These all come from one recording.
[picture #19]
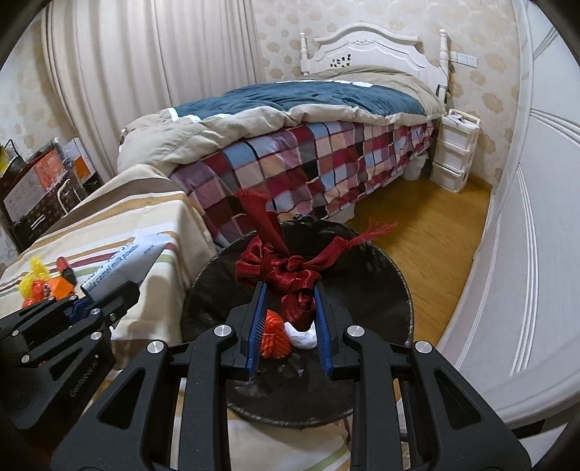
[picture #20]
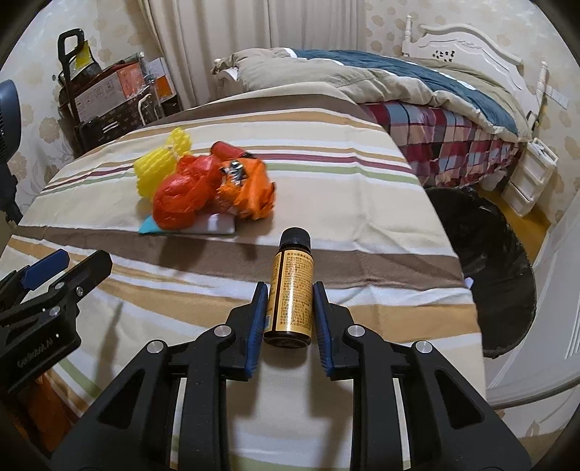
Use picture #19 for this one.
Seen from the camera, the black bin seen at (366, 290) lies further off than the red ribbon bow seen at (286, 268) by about 0.176 meters.
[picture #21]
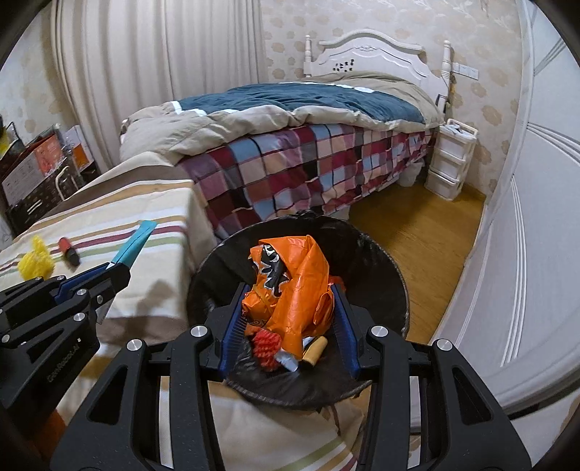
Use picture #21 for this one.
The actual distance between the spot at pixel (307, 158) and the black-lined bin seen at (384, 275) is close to 0.459 meters.
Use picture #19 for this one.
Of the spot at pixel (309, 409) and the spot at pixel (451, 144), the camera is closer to the spot at pixel (309, 409).
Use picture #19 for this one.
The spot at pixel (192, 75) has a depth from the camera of 1.502 meters.
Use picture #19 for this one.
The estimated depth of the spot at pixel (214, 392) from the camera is 0.049 meters.
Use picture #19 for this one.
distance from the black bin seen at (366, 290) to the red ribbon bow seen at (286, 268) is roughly 0.216 meters
